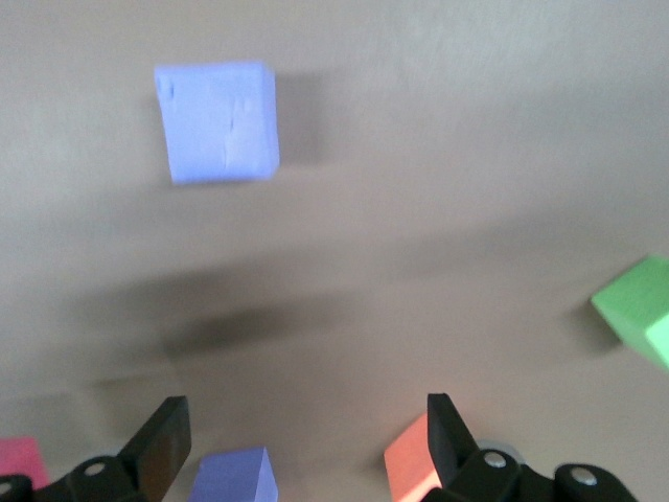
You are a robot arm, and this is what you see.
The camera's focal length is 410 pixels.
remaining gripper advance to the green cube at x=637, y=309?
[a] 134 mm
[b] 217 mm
[a]
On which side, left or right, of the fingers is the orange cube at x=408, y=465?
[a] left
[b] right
[b]
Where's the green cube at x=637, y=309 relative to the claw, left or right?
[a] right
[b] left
[a]
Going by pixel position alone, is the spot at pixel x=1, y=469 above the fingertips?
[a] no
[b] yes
[a]
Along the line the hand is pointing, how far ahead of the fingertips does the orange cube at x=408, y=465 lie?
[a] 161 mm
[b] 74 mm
[a]
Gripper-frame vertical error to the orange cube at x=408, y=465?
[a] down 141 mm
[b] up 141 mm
[a]
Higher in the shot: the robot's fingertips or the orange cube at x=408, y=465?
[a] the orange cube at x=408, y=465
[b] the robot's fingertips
[b]
